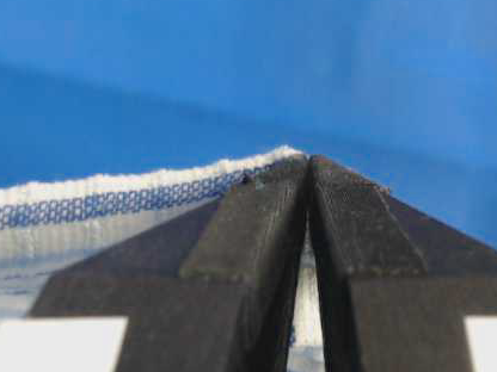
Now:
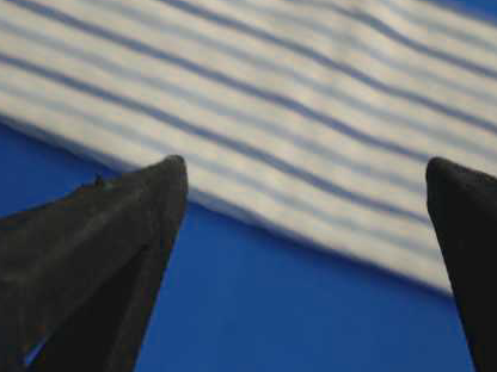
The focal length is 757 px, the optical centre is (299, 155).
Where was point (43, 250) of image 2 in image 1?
on the gripper
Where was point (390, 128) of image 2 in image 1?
out of view
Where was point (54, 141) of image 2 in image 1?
out of view
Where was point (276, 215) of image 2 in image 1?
out of view
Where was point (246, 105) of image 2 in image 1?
out of view
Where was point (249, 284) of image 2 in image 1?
out of view
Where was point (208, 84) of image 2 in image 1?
out of view
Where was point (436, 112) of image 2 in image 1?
out of view
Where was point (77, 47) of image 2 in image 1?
out of view
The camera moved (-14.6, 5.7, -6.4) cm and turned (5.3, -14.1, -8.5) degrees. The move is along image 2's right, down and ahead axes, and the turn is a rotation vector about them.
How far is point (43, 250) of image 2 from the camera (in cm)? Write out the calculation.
Same point in image 1: it moves with the camera, so can't triangulate
Depth by eye ≈ 10.3 cm
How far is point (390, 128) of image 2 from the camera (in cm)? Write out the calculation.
Same point in image 1: out of view, so can't triangulate
Depth by eye ≈ 33.1 cm
